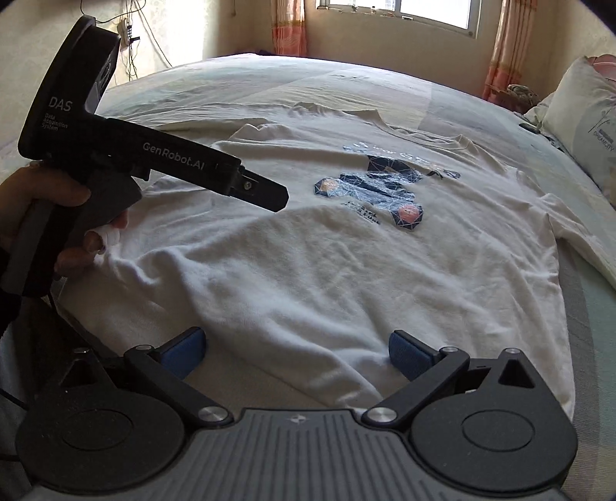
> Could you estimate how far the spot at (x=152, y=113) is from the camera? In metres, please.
about 0.459 m
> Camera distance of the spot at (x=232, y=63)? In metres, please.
about 1.021 m
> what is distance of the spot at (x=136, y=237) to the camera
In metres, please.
about 0.207 m
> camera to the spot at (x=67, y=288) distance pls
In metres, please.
about 0.174 m
